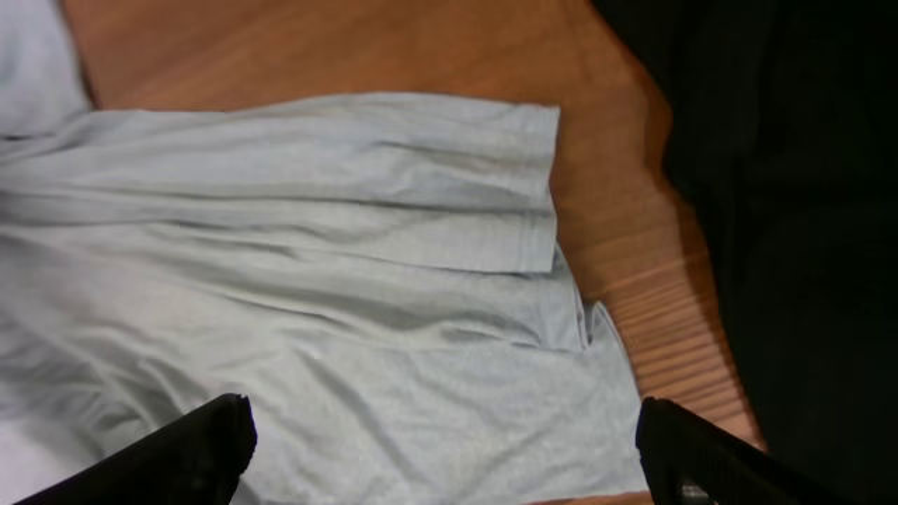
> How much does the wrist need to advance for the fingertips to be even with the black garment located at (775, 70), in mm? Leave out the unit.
223
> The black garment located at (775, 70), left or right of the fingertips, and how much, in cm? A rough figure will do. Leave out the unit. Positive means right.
20
